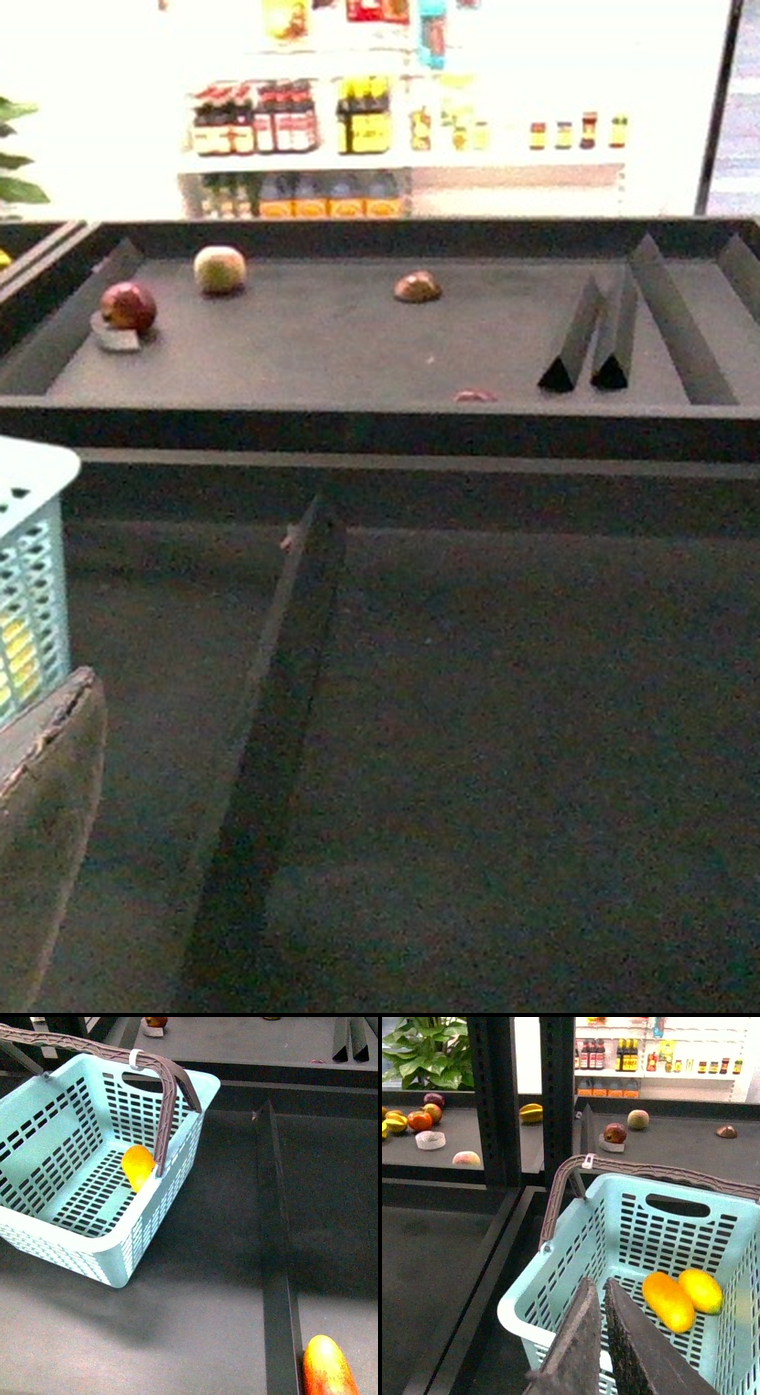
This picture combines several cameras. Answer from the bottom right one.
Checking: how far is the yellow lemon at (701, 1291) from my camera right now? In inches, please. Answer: 23.9 in
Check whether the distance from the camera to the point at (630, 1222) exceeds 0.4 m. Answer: yes
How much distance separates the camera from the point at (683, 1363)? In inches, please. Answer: 2.5 in
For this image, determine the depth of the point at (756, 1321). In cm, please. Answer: 42.5 cm
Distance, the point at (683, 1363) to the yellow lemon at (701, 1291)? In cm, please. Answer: 58.9 cm
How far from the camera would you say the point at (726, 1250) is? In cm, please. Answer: 62.8 cm
